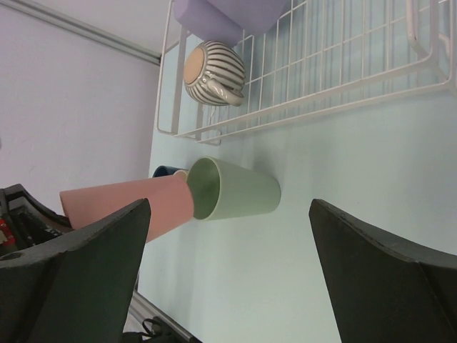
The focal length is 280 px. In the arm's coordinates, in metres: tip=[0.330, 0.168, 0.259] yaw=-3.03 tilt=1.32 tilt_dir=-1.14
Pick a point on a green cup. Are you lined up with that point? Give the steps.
Green cup: at (227, 191)
Where the gripper would land if lowered straight down: (403, 226)
Error right in the image ≈ -0.155 m
Error up in the image ≈ 0.050 m
Image right, in the arm's axes = (cos(yaw), sin(yaw)) = (cos(-3.03), sin(-3.03)) = (-0.994, -0.111)
Image up, in the arm's axes = (-sin(yaw), cos(yaw)) = (0.111, -0.994)
Move = error right × image right + error up × image up = -0.155 × (-0.994, -0.111) + 0.050 × (0.111, -0.994) = (0.160, -0.032) m
New position = tip + move = (0.330, 0.168) + (0.160, -0.032) = (0.490, 0.136) m
Length of the move = √(0.160² + (-0.032)²) = 0.163 m
Lined up (within 0.02 m)? 0.163 ≥ 0.02, so no
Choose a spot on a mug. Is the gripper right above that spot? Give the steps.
Mug: at (215, 73)
Where the gripper would land if lowered straight down: (403, 226)
Error right in the image ≈ -0.179 m
Error up in the image ≈ 0.233 m
Image right, in the arm's axes = (cos(yaw), sin(yaw)) = (cos(-3.03), sin(-3.03)) = (-0.994, -0.111)
Image up, in the arm's axes = (-sin(yaw), cos(yaw)) = (0.111, -0.994)
Move = error right × image right + error up × image up = -0.179 × (-0.994, -0.111) + 0.233 × (0.111, -0.994) = (0.204, -0.212) m
New position = tip + move = (0.330, 0.168) + (0.204, -0.212) = (0.534, -0.044) m
Length of the move = √(0.204² + (-0.212)²) = 0.294 m
Lined up (within 0.02 m)? 0.294 ≥ 0.02, so no
